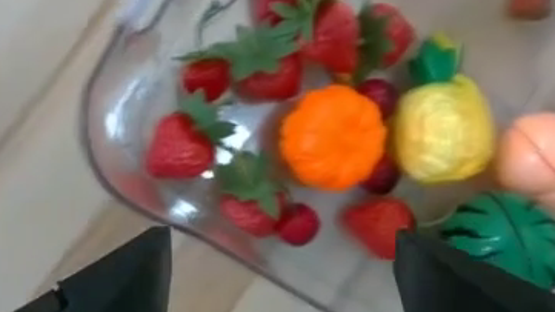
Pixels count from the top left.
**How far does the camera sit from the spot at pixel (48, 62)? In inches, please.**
9.2 in

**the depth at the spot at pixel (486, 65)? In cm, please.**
30.9 cm

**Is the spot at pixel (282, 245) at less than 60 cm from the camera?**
yes

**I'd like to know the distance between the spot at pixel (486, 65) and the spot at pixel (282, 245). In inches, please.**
6.5 in

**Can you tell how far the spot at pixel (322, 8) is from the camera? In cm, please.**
23.4 cm

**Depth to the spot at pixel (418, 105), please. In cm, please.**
25.4 cm

